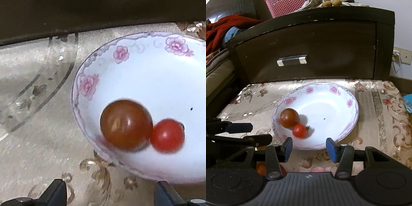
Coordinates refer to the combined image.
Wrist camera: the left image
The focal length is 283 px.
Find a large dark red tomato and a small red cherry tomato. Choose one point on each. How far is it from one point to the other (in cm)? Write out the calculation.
Large dark red tomato: pixel (126, 124), depth ≈ 21.6 cm
Small red cherry tomato: pixel (167, 135), depth ≈ 21.6 cm
Offset in the image plane ≈ 3.4 cm
Depth offset = 21.6 - 21.6 = 0.0 cm
Total distance = sqrt(offset in the image plane^2 + depth offset^2) = sqrt(3.4^2 + 0.0^2) = 3.4 cm
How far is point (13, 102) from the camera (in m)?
0.273
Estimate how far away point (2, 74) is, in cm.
29.4
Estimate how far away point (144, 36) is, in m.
0.295
